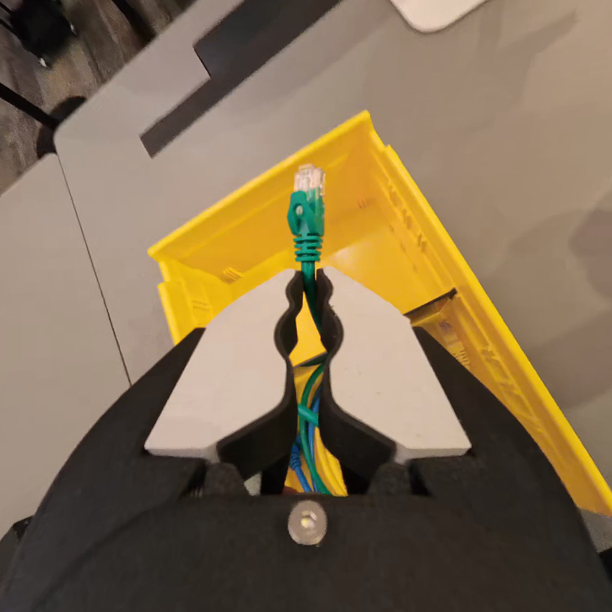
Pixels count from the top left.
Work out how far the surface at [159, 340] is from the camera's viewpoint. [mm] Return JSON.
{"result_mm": 396}

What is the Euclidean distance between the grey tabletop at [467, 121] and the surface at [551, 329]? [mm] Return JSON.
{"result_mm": 211}

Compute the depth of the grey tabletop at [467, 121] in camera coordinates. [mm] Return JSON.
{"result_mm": 310}

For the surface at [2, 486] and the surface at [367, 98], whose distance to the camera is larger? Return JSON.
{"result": "surface at [2, 486]"}

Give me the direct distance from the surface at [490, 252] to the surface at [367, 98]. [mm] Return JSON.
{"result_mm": 215}

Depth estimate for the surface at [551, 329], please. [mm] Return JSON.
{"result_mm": 263}

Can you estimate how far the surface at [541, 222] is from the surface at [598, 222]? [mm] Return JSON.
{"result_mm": 40}

